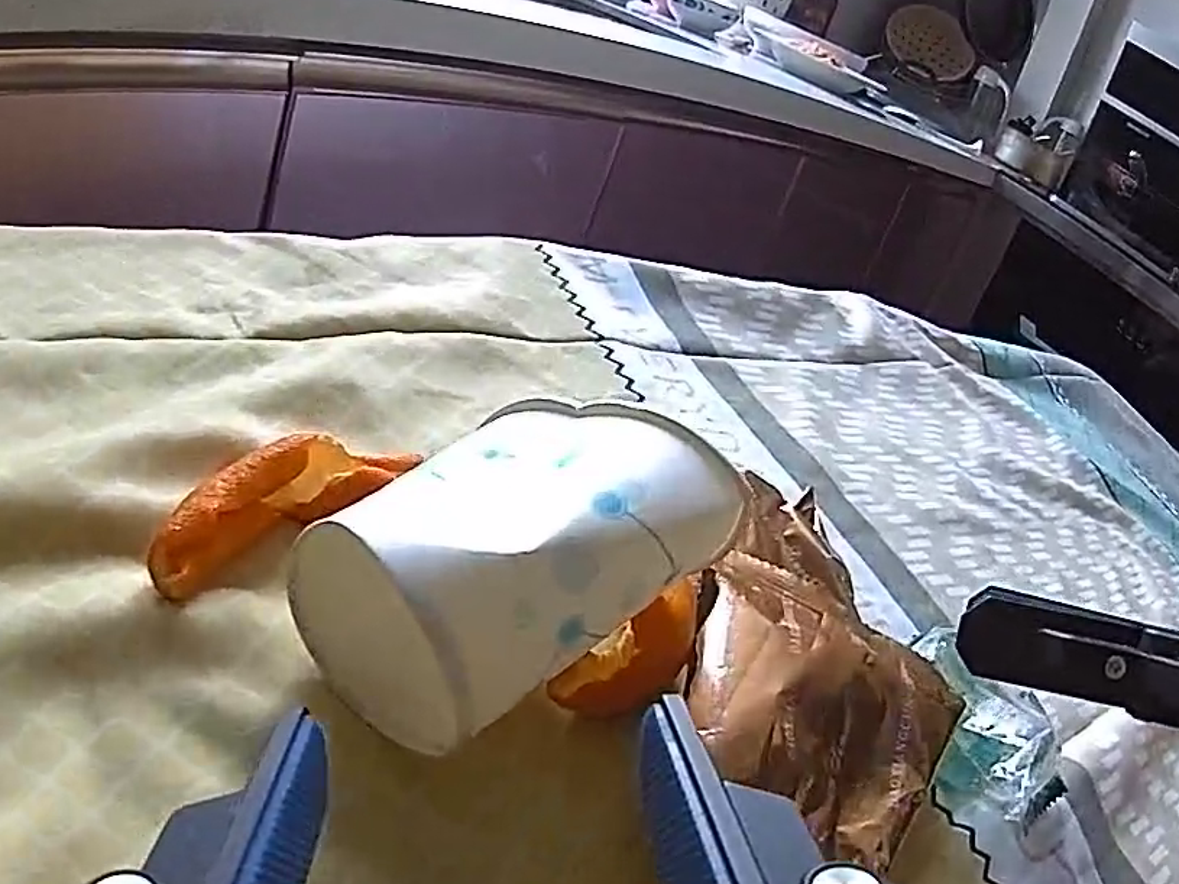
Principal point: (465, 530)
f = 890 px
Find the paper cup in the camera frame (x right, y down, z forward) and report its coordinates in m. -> (-0.001, 0.015, 0.166)
